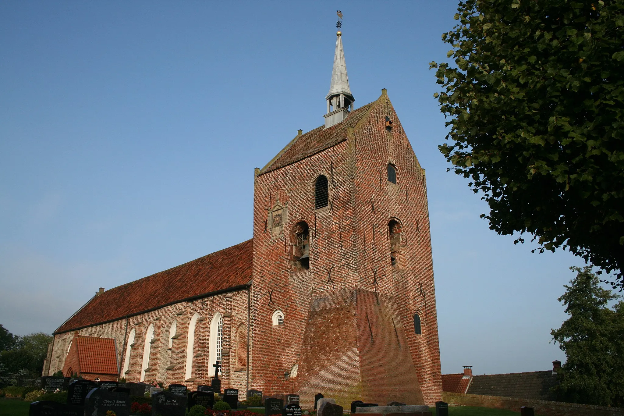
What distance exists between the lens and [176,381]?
28.0 metres

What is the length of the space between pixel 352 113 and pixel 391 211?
6.16 meters

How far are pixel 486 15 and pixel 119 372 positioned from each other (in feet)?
110

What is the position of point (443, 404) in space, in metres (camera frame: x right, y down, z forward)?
(4.89, 7.31, 18.17)

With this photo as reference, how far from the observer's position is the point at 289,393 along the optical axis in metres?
21.0

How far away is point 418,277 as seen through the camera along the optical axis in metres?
23.9

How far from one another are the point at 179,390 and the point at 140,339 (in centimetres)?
1883

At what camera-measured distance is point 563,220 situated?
11.3 metres

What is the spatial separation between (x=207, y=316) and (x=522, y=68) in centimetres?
2220

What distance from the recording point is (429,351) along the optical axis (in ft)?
75.2

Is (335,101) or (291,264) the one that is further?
(335,101)

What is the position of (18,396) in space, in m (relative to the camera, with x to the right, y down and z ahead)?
(-13.25, 8.52, 22.05)

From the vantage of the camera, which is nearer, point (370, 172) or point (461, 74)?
point (461, 74)

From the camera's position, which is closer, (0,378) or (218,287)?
(218,287)

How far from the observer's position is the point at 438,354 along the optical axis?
23.4m

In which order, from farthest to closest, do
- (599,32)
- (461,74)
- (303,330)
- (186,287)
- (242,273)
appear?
(186,287) > (242,273) > (303,330) > (461,74) > (599,32)

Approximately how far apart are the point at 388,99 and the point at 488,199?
14.8 meters

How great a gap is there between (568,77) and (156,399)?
12689 millimetres

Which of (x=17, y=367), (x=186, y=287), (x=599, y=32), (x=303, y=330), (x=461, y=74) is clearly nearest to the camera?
(x=599, y=32)

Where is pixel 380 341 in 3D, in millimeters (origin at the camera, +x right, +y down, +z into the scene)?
(2778, 5443, 19938)

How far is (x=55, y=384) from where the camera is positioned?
21297 millimetres

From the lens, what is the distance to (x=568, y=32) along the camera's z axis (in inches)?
380

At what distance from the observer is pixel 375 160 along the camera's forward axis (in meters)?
23.5
